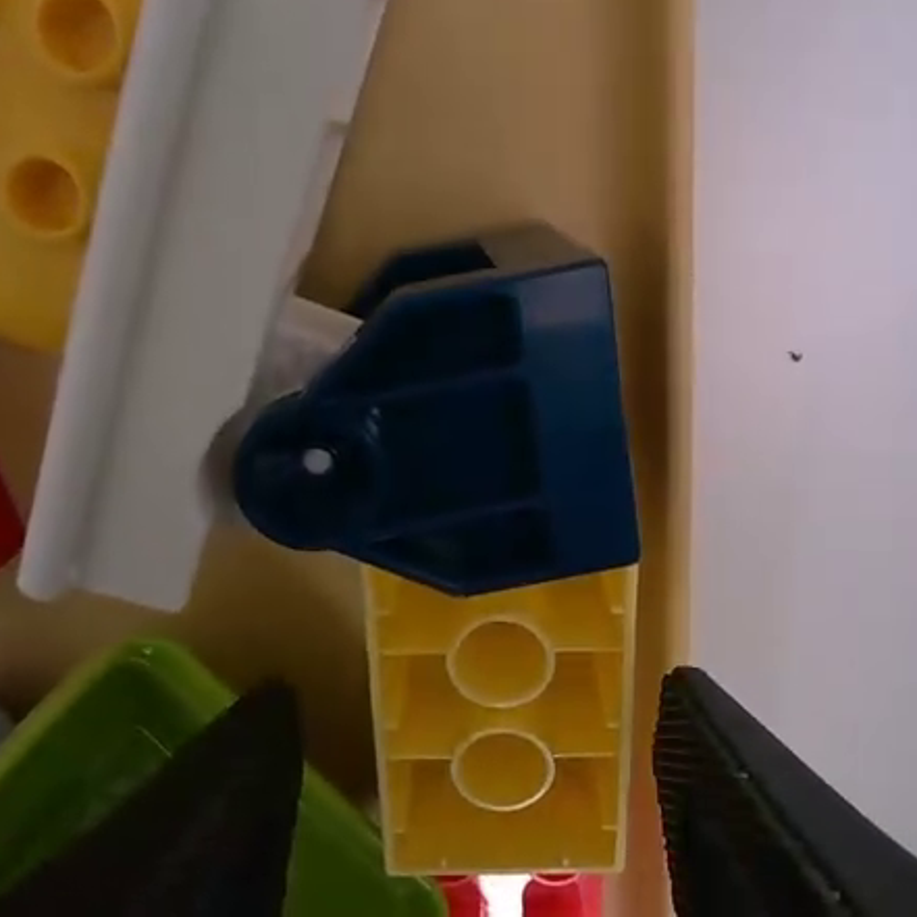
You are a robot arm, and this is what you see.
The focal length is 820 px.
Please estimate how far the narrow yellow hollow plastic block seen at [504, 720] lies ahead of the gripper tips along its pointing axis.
0.6 centimeters forward.
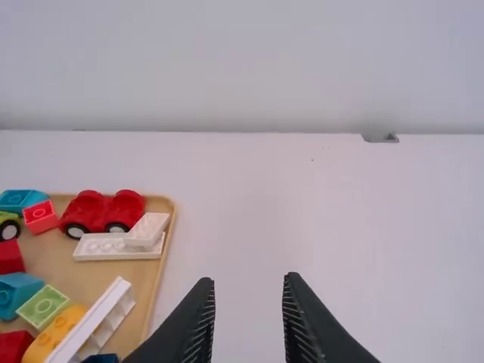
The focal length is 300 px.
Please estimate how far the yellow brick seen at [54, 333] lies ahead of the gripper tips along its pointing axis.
10.1 centimeters forward.
